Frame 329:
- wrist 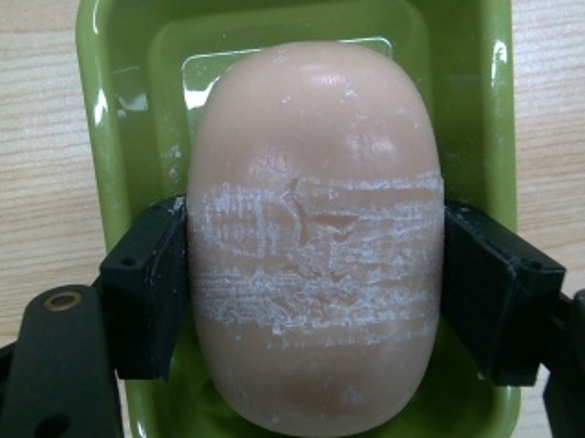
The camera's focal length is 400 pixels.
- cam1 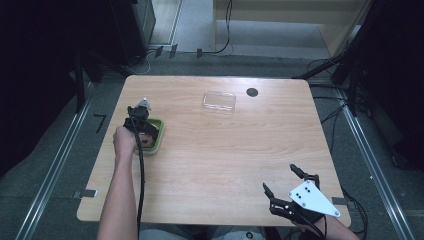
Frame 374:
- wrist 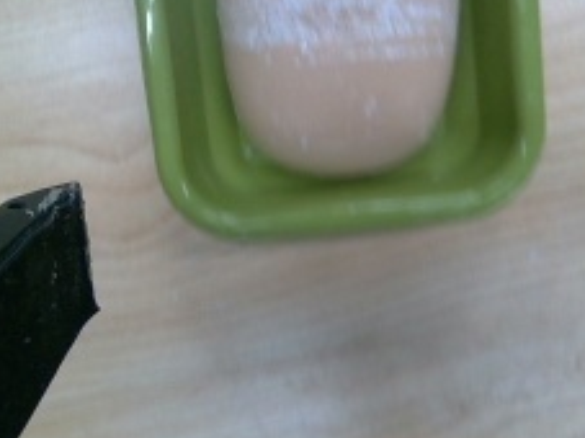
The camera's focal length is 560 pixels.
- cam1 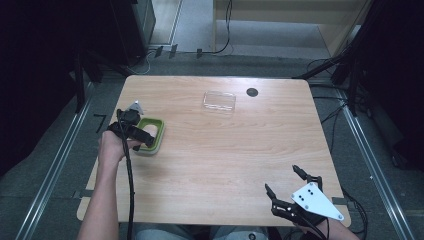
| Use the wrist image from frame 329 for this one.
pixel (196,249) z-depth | 3.1 inches |
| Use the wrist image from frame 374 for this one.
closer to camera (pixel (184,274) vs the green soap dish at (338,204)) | the green soap dish at (338,204) |
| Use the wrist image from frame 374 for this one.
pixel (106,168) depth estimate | 6.7 inches |
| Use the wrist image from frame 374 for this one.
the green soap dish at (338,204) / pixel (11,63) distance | 4.4 inches |
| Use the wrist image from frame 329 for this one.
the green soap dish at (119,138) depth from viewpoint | 3.6 inches |
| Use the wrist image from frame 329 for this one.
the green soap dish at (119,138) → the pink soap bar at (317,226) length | 2.1 inches |
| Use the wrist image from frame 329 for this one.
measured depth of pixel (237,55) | 4.5 inches |
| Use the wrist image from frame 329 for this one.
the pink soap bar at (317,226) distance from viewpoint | 2.8 inches |
